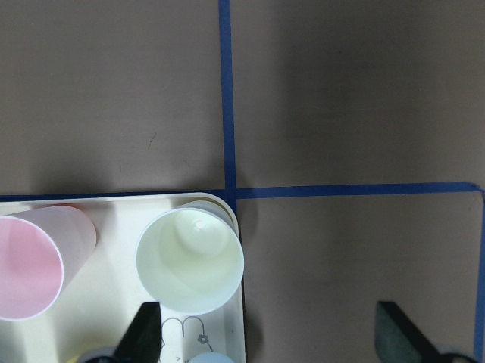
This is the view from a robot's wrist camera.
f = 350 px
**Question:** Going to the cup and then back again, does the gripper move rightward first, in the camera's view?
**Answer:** no

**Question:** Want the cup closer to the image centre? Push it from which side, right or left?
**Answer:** left

